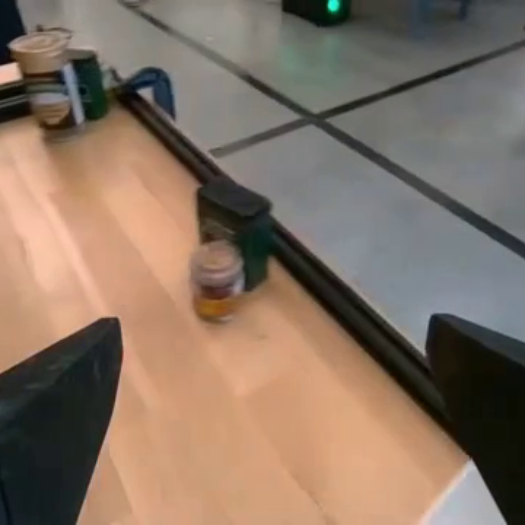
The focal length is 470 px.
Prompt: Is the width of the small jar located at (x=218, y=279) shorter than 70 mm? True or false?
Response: True.

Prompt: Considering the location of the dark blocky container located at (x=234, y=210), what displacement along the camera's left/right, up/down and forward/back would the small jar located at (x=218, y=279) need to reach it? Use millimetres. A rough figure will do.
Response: Right 12 mm / up 51 mm / forward 1 mm.

